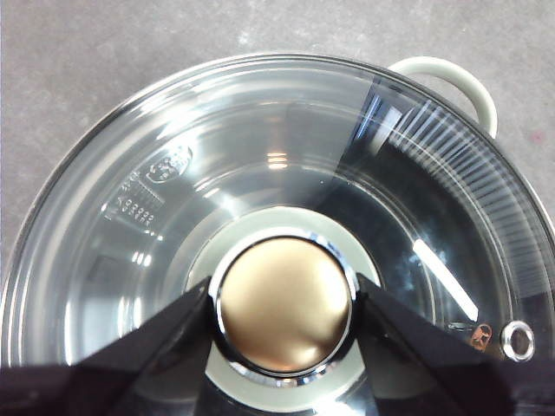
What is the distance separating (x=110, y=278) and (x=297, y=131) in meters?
0.11

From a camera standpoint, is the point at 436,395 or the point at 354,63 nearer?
the point at 436,395

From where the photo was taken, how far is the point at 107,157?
165mm

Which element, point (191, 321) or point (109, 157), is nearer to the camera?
point (191, 321)

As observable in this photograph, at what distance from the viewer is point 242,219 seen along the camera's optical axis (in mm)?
126

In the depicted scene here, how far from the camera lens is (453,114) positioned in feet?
0.57

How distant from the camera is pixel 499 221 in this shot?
17.5 centimetres

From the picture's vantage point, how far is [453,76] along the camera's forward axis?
0.22 metres

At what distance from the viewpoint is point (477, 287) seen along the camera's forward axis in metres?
0.18

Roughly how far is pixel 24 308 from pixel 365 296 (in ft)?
0.42

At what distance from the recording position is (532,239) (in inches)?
6.69

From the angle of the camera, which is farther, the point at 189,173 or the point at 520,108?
the point at 520,108

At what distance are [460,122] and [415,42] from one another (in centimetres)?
20.8

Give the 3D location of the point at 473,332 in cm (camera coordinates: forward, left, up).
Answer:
(18.0, -8.6, -5.6)

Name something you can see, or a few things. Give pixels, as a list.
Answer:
- lid (174, 209)

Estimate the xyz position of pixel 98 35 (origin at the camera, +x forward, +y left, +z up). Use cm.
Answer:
(35.6, 16.7, 15.6)

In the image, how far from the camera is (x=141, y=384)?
0.07 meters

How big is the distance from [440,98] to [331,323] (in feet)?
0.39
